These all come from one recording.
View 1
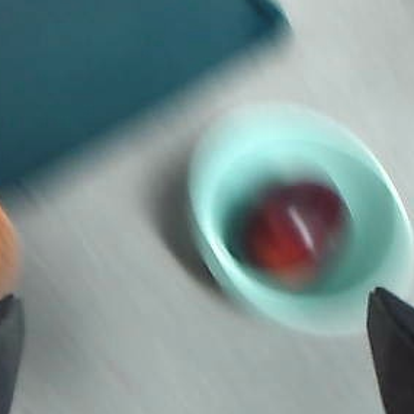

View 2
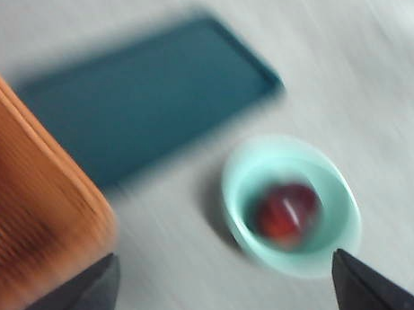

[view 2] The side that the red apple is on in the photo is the right.
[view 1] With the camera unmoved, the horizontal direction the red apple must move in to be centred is left.
